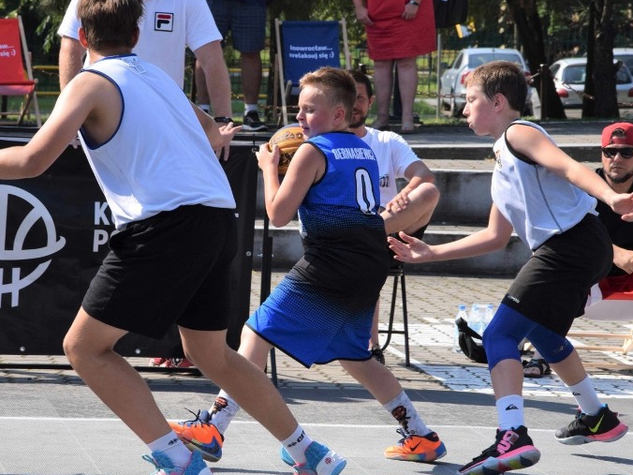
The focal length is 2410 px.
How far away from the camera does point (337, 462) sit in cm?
923

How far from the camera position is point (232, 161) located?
41.7 ft

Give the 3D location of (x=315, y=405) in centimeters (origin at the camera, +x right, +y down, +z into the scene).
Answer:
(-1, 86, 1244)

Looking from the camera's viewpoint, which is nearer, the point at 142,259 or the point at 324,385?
the point at 142,259

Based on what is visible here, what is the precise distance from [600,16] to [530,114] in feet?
47.3

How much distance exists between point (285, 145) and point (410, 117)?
1531 cm

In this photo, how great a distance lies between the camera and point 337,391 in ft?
43.4

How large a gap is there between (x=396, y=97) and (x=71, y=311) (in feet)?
65.7

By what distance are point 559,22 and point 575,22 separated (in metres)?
11.6

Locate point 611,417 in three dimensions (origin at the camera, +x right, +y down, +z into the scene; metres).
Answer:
(1.30, 0.79, 10.62)

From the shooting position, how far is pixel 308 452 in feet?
30.2

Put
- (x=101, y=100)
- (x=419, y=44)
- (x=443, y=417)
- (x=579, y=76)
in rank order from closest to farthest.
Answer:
(x=101, y=100)
(x=443, y=417)
(x=419, y=44)
(x=579, y=76)

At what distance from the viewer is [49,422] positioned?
1123cm

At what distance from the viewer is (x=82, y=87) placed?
8205 millimetres

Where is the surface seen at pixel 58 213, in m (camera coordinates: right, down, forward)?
(-1.36, -0.13, 12.68)

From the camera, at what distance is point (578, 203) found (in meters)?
10.2

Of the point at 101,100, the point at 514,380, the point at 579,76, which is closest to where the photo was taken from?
the point at 101,100

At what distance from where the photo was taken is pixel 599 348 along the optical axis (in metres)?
15.8

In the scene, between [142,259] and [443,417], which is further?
[443,417]

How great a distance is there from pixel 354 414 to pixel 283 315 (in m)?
2.27

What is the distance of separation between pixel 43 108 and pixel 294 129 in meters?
38.5

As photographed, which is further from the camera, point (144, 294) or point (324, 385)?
point (324, 385)

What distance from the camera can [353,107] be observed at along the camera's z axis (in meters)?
10.2
